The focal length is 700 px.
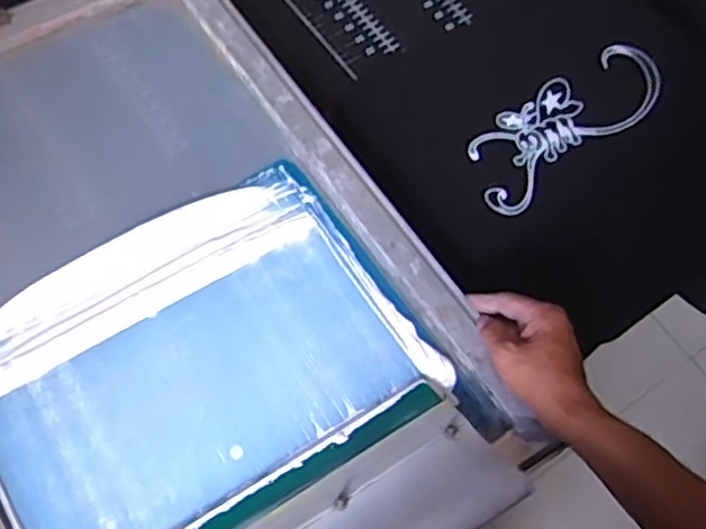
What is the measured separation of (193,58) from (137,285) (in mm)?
273

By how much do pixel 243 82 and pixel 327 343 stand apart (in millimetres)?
291

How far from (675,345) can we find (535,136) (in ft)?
3.176

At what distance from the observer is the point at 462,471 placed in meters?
0.523

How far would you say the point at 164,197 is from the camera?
0.671 m

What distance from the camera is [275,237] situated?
0.658 m

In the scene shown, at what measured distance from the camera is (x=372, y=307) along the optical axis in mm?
637

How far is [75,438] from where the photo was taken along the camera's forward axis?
55.5 cm

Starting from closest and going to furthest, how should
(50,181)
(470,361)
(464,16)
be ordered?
(470,361), (50,181), (464,16)

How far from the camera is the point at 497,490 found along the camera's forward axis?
50.8 cm

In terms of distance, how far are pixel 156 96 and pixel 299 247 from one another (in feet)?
0.766

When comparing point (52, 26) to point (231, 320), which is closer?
point (231, 320)

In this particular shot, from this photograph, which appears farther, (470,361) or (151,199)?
(151,199)

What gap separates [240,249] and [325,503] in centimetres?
24.7

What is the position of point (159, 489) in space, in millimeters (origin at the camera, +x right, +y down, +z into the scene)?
(-157, 181, 545)

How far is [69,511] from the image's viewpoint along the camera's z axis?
52.9 centimetres

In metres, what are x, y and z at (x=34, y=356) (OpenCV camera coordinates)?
(-0.276, 0.080, 0.582)

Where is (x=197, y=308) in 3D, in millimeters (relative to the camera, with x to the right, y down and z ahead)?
(-141, 40, 617)

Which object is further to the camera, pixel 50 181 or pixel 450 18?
pixel 450 18

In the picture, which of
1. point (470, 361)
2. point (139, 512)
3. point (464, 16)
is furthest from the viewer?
point (464, 16)

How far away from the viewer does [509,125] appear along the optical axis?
2.528ft

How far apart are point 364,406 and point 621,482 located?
0.202m

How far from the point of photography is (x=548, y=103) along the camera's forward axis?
789mm
